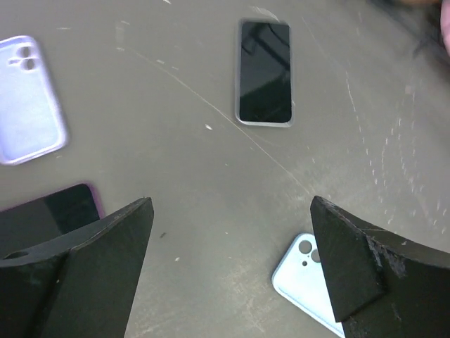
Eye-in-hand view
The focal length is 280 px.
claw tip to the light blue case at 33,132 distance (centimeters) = 30
